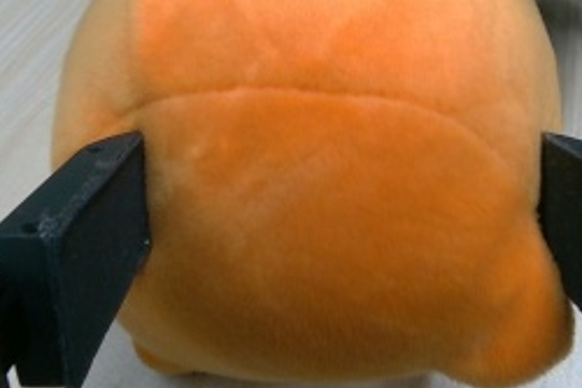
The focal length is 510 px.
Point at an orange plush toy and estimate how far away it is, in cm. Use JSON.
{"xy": [313, 42], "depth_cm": 7.7}
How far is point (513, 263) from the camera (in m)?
0.077
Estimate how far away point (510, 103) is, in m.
0.081
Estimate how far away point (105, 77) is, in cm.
8.8
